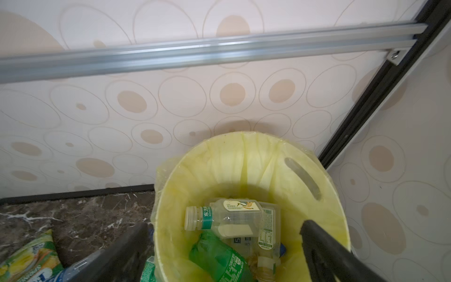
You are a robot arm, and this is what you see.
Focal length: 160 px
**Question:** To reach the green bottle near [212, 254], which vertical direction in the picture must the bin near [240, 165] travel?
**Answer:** down

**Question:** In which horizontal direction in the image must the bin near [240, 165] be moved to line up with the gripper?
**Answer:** left

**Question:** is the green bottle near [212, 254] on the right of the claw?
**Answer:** nope

